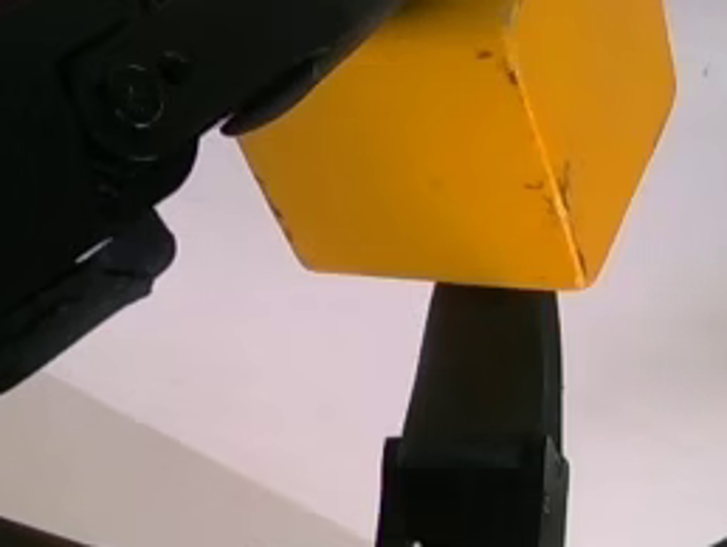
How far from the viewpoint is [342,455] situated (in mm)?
662

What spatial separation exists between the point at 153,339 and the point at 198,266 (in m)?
0.09

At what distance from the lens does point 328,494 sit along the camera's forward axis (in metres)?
0.73

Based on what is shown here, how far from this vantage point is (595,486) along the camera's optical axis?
62.8 cm

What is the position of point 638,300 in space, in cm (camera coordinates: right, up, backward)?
(11.1, -1.2, -45.8)

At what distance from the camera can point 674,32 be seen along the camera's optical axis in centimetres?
33.3

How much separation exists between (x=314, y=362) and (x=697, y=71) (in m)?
0.27

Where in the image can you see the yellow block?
[466, 66]

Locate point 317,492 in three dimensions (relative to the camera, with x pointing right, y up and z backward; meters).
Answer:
(-0.031, -0.146, -0.730)

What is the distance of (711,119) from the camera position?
0.36m

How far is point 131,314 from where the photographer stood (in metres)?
0.55

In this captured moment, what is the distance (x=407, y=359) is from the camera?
534 mm

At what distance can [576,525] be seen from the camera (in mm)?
688

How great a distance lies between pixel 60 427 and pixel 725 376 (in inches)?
17.81
